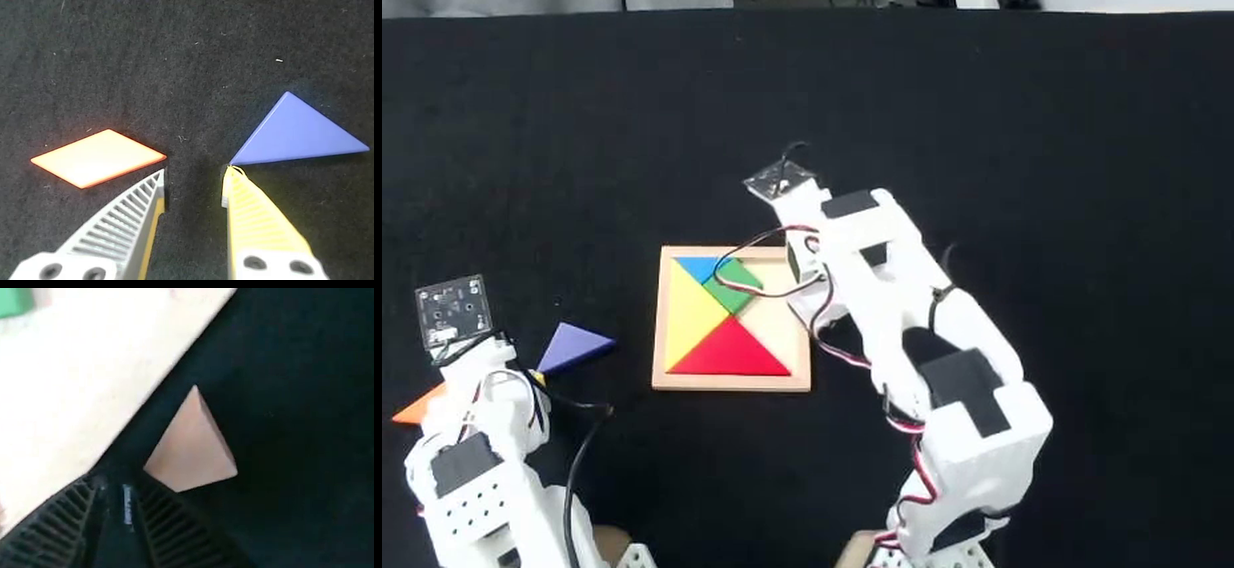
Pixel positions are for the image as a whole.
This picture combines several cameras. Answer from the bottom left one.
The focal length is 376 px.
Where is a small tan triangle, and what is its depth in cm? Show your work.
Position in the image: (191, 448)
Opposite edges: (144, 468), (218, 429)
Span in the image = sqrt((218 - 144)^2 + (468 - 429)^2) = 84 px
Actual span ≈ 2.6 cm
Depth = focal length * actual span / span in the image = 376 * 2.6 / 84 = 11.6 cm
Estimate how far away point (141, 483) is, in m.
0.114
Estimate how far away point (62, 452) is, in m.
0.115
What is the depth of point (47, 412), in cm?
10.8
